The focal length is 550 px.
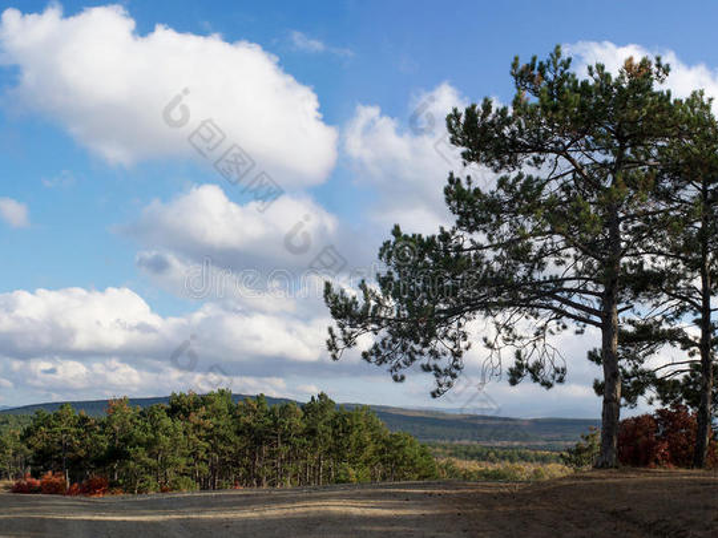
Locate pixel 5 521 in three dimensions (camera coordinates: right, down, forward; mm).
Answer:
(-7494, 5365, 11525)

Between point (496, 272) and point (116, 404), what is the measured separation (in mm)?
56844

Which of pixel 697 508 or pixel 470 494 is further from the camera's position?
pixel 470 494

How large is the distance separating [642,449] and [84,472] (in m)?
64.6

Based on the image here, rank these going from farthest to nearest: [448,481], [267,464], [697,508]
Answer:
1. [267,464]
2. [448,481]
3. [697,508]

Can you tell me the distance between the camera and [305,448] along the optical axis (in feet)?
213

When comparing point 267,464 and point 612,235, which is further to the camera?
point 267,464

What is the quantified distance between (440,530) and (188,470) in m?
51.6

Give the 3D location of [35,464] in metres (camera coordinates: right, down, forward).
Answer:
(-36.76, 22.20, 61.75)

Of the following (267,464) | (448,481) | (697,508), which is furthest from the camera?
(267,464)

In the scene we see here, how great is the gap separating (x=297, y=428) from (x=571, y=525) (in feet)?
170

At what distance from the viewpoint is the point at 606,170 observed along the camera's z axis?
1828cm

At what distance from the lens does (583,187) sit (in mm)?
19050

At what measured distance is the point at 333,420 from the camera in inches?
2561

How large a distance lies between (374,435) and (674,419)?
5393 centimetres

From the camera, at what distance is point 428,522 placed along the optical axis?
11.4 m

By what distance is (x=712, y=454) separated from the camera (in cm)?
2242

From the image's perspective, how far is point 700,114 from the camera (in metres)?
17.1

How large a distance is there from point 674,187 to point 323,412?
52378 mm

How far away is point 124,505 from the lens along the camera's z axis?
15.2 meters

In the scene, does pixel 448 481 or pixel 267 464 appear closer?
pixel 448 481

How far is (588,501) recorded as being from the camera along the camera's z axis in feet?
41.1

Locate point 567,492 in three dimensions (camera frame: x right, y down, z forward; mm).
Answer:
(5095, 5480, 13782)
